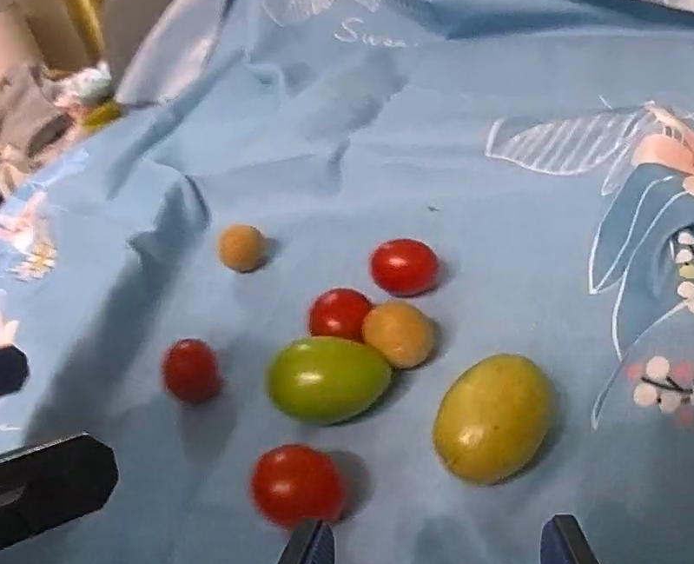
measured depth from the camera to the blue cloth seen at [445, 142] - 284 millimeters
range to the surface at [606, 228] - 227 millimeters
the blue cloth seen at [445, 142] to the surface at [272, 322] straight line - 132 millimeters
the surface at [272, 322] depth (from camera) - 256 millimeters
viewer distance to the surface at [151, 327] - 284 millimeters
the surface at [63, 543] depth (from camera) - 194 millimeters
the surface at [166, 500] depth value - 199 millimeters
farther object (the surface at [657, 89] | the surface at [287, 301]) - the surface at [657, 89]
